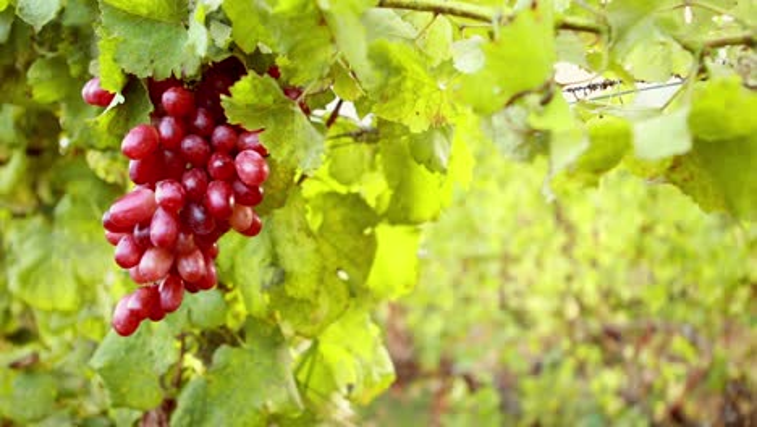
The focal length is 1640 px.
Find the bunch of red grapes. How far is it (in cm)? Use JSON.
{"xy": [180, 191], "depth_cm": 115.7}
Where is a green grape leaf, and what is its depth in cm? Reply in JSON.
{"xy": [510, 63], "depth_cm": 99.1}
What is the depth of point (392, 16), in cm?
112.6
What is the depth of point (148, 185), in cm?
118.0
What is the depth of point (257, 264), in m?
1.418
